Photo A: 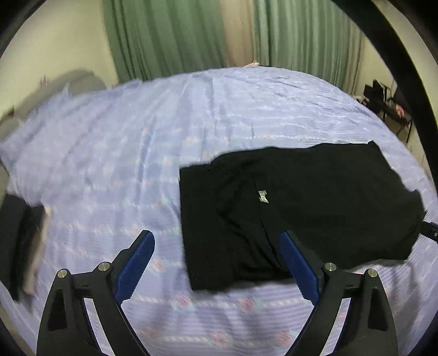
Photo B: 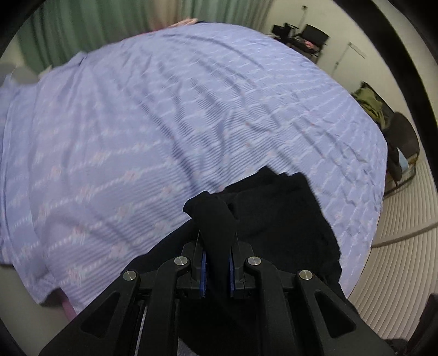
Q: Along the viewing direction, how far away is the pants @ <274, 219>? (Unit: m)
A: 0.209 metres.
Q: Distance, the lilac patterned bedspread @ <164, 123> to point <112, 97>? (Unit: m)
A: 0.176 metres.
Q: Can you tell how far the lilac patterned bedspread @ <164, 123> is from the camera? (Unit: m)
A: 0.369 metres.
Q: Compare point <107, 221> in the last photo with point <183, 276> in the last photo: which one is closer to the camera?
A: Point <183, 276> in the last photo.
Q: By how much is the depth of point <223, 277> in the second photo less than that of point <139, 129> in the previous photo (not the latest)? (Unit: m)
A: 0.275 metres.
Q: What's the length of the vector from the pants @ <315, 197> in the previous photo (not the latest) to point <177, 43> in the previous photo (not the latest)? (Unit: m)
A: 2.138 metres.
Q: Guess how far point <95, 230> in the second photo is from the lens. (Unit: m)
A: 0.193 metres.
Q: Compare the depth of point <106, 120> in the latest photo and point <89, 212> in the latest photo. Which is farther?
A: Point <106, 120> in the latest photo.
